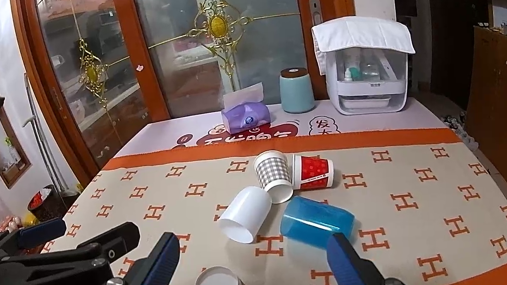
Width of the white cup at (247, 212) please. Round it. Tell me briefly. 6 cm, roughly.
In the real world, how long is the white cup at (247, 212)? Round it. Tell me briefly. That's around 10 cm.
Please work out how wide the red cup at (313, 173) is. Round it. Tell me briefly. Something like 8 cm.
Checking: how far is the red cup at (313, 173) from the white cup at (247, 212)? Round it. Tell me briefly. About 15 cm.
